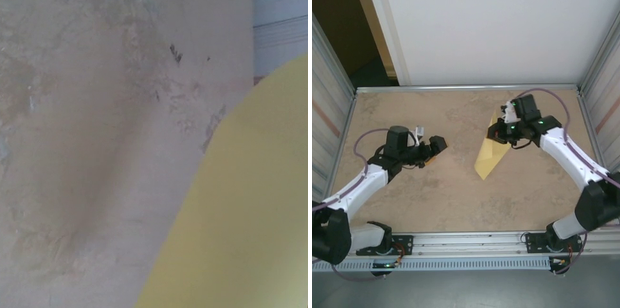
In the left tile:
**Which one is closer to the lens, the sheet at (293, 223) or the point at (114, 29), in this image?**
sheet at (293, 223)

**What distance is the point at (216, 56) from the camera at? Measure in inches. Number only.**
22.6

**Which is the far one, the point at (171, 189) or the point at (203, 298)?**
point at (171, 189)

